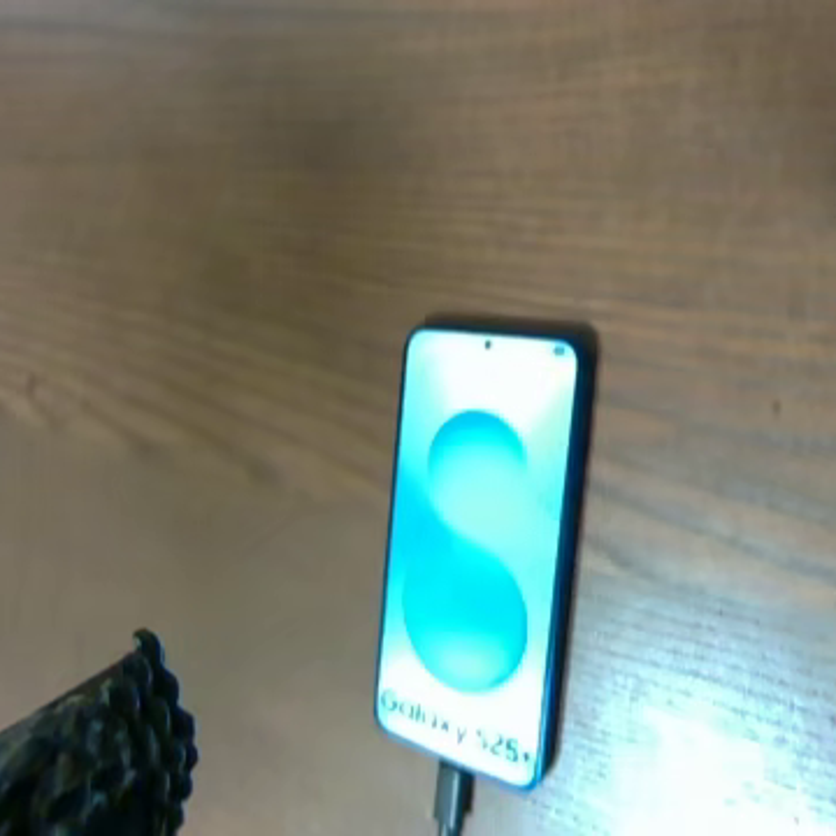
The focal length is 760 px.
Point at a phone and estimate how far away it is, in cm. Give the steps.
Position in the image: (498, 375)
Opposite edges: (462, 766), (503, 322)
Size in pixels = √((503 - 462)² + (766 - 322)²) = 446 px
Physical size ≈ 16.1 cm
Depth = focal length · physical size / size in pixels = 760 · 16.1 / 446 = 27.4 cm
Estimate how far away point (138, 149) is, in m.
0.368
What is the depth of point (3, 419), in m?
0.429
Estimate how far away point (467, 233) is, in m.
0.277
